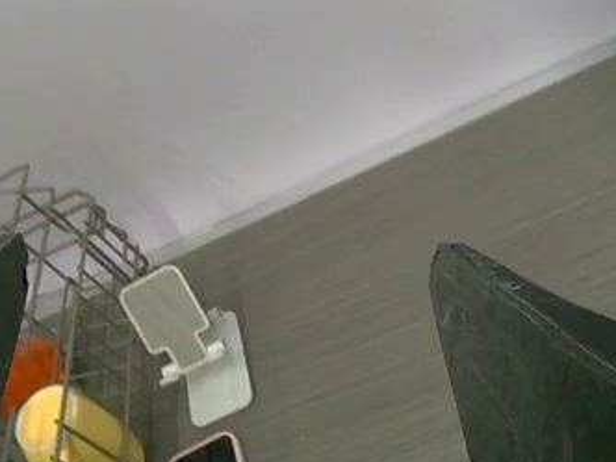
I'd like to know the distance between pixel 320,273 and the white stand located at 171,314.
a) 15.8 cm b) 7.2 cm c) 34.7 cm
Answer: a) 15.8 cm
For this image, determine the depth of pixel 524,115.
a) 229.3 cm b) 42.1 cm c) 130.3 cm d) 74.0 cm
Answer: d) 74.0 cm
What's the camera depth reading for pixel 106,368?
a) 77.3 cm b) 135.1 cm c) 236.1 cm
Answer: a) 77.3 cm
Checking: how far is the white stand located at 171,314 from my camera right now?
a) 110.2 cm b) 66.8 cm
Answer: b) 66.8 cm
distance from camera to pixel 323,106?
a) 156.8 cm b) 76.0 cm c) 36.8 cm d) 323.8 cm
Answer: b) 76.0 cm
What's the depth of pixel 169,21 in this frame?
a) 33.3 cm b) 65.6 cm
Answer: b) 65.6 cm
Distance of pixel 169,21 relative to pixel 524,115?
a) 53.3 cm b) 36.2 cm
Answer: b) 36.2 cm
How far is pixel 256,303 away from pixel 106,368?
a) 36.7 cm b) 74.9 cm c) 17.9 cm d) 8.8 cm
Answer: c) 17.9 cm
